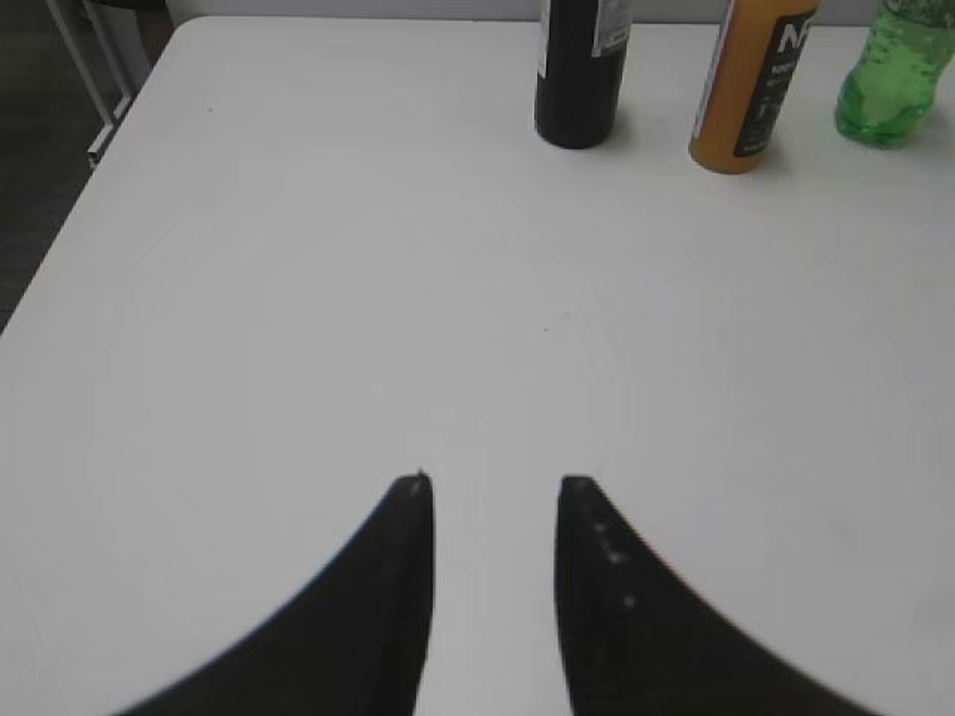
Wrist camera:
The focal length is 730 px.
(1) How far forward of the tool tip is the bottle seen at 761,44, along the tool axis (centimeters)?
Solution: 39 cm
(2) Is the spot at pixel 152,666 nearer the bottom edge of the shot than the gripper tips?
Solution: Yep
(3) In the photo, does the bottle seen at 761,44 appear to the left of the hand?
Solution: Nope
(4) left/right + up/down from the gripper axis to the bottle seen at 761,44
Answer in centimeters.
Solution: 17 cm to the right, then 8 cm up
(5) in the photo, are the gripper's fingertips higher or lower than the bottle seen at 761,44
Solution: Lower
